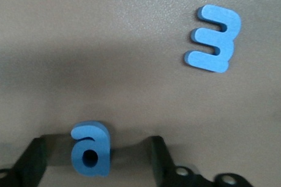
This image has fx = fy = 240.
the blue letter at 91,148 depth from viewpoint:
141mm
